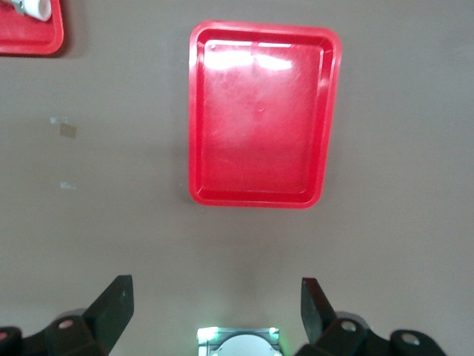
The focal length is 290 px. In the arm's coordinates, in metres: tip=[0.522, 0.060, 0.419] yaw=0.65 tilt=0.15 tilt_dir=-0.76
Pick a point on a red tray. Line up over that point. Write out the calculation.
Red tray: pixel (264, 79)
Going straight down, the gripper lands at: (226, 154)
Error right in the image ~ 0.073 m
Error up in the image ~ 0.141 m
Image right, in the arm's axes = (cos(yaw), sin(yaw)) = (cos(0.65), sin(0.65)) = (0.796, 0.605)
Image up, in the arm's axes = (-sin(yaw), cos(yaw)) = (-0.605, 0.796)
Move = error right * image right + error up * image up = 0.073 * (0.796, 0.605) + 0.141 * (-0.605, 0.796) = (-0.027, 0.156) m
Goal = tip + move = (0.522, 0.060) + (-0.027, 0.156) = (0.495, 0.216) m
Distance to move = sqrt((-0.027)**2 + 0.156**2) = 0.158 m
Already lined up (within 0.02 m)? 0.158 >= 0.02, so no
